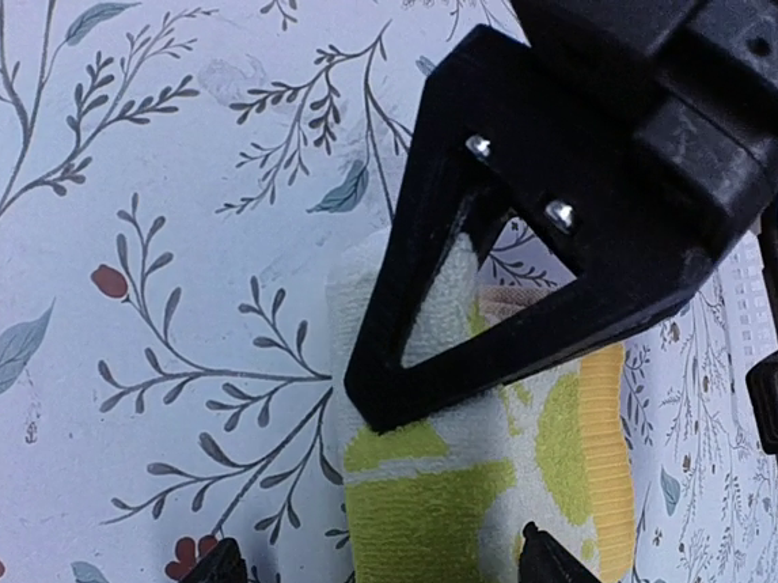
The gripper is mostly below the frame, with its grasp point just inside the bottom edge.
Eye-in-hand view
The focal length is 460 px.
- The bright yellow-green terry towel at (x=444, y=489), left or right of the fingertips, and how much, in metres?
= right 0.013
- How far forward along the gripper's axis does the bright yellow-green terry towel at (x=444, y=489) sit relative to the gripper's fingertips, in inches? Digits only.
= 0.4
